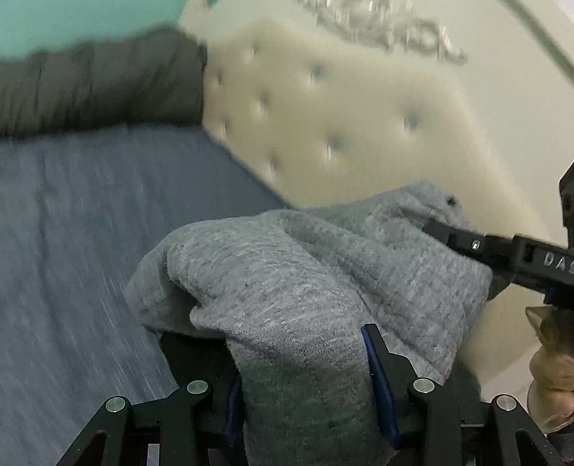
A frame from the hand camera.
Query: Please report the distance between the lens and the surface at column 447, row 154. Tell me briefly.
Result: The distance between the lens and the surface at column 447, row 154 is 30.5 cm.
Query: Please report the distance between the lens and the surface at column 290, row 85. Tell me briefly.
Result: The distance between the lens and the surface at column 290, row 85 is 43.4 cm.
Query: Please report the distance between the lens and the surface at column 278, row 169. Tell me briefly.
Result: The distance between the lens and the surface at column 278, row 169 is 48.3 cm.
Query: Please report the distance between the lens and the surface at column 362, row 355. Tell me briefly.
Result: The distance between the lens and the surface at column 362, row 355 is 8.7 cm.
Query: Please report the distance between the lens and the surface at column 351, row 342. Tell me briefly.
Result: The distance between the lens and the surface at column 351, row 342 is 8.7 cm.
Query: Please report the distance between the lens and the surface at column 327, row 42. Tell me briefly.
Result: The distance between the lens and the surface at column 327, row 42 is 38.1 cm.
